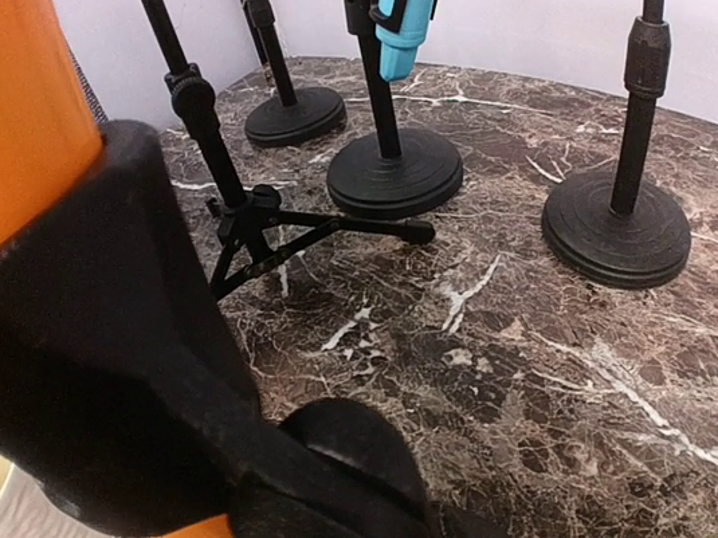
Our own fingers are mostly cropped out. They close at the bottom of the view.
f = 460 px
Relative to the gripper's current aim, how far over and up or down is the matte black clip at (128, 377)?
Left: 2.2 cm, up: 6.4 cm.

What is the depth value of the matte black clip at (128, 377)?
Approximately 3.7 cm.

